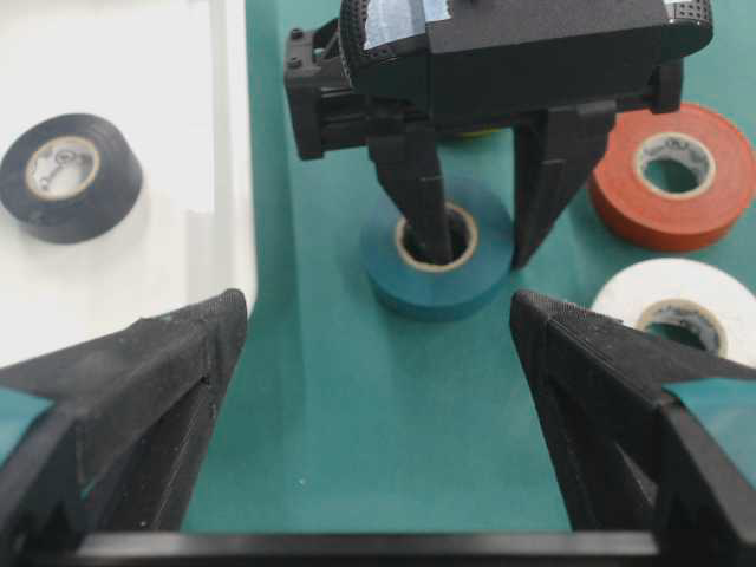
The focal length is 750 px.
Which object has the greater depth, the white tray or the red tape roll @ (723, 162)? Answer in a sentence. Depth comparison of the white tray and the red tape roll @ (723, 162): the farther is the white tray.
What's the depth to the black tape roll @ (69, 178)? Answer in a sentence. Measured from the camera, the black tape roll @ (69, 178) is 15.3 in away.
